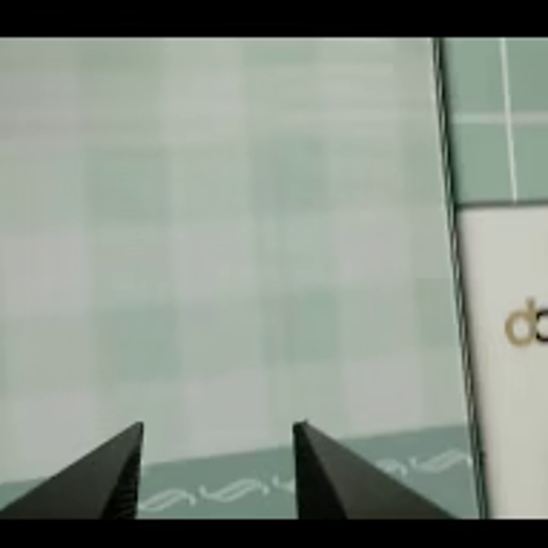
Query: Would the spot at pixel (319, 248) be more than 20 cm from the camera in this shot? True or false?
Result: true
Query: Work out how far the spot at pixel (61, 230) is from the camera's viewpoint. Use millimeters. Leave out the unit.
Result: 309
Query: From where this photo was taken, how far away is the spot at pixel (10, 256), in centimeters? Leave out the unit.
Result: 30.1
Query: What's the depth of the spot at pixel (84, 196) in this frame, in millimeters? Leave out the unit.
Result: 314
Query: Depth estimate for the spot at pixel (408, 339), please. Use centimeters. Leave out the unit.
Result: 35.1
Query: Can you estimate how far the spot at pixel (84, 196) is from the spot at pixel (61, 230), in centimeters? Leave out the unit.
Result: 2.0
